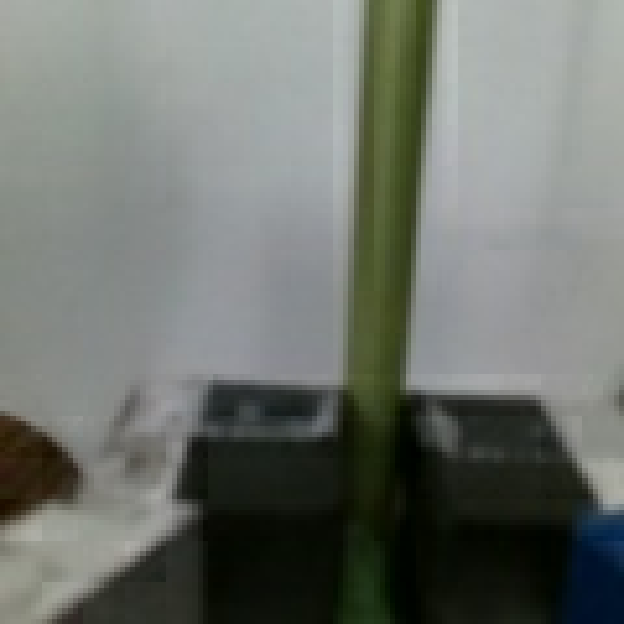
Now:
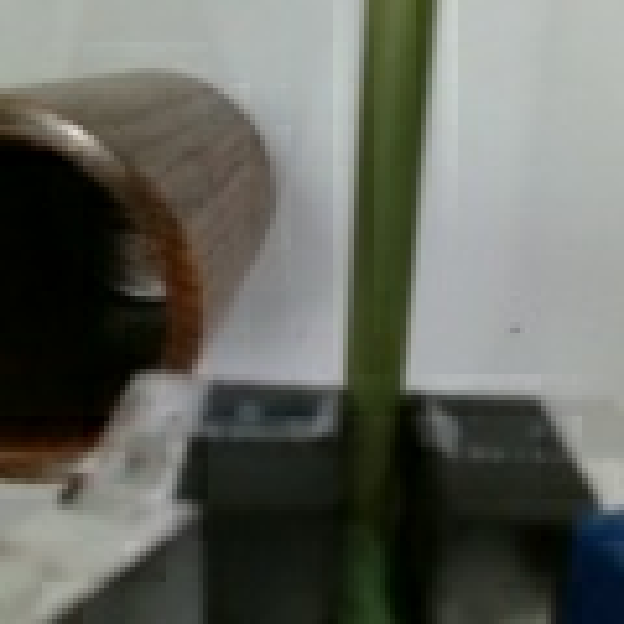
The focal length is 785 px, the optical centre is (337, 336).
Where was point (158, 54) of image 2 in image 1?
out of view
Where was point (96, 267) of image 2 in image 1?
out of view
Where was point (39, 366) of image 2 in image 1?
out of view
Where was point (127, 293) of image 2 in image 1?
out of view
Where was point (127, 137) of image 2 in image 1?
out of view
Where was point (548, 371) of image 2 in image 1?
out of view
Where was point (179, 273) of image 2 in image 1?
out of view
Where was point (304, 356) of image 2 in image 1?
out of view
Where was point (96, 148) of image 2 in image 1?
out of view
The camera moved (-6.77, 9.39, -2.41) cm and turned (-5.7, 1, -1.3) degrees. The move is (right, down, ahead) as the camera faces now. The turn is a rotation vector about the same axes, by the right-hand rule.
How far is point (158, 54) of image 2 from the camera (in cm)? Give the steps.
In image 1: out of view, so can't triangulate
Depth ~ 30.0 cm
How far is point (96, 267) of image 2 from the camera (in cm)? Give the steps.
In image 1: out of view, so can't triangulate
Depth ~ 30.7 cm
